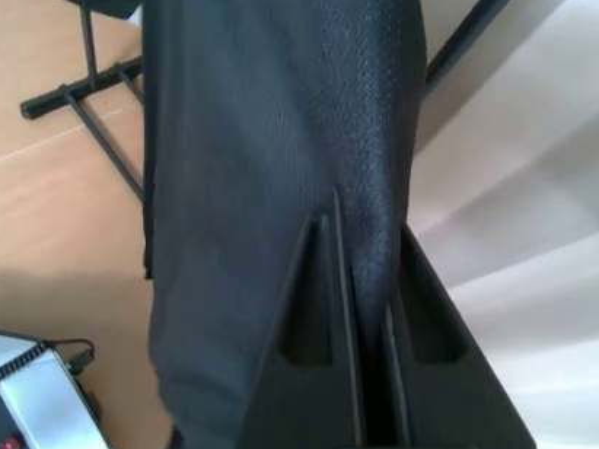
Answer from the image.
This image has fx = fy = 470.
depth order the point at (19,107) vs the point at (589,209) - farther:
the point at (19,107)
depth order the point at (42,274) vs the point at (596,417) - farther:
the point at (42,274)
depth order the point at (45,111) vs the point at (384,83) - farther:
the point at (45,111)
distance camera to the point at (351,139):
11 cm
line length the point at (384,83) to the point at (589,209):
63 cm
